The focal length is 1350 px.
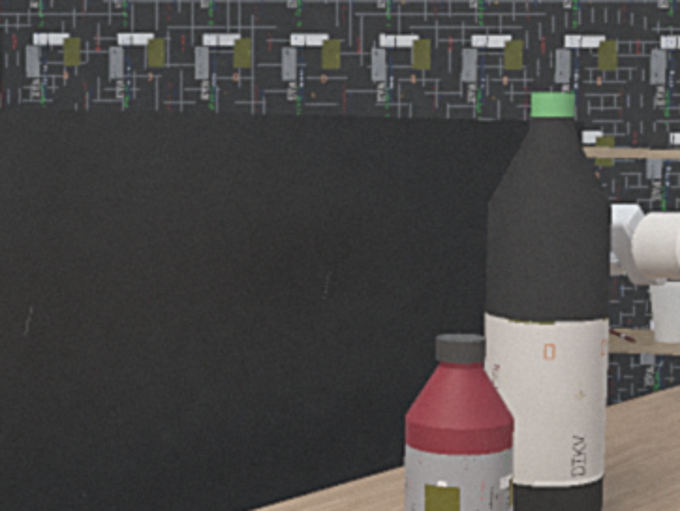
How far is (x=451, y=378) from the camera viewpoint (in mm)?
801

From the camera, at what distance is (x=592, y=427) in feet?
3.076

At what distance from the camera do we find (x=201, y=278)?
4.187 ft

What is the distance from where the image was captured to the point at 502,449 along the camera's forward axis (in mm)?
797

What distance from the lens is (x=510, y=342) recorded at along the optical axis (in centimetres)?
93.3

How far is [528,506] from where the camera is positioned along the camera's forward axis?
935 mm

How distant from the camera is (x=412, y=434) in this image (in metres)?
0.805

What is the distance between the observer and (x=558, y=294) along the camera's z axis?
917 millimetres
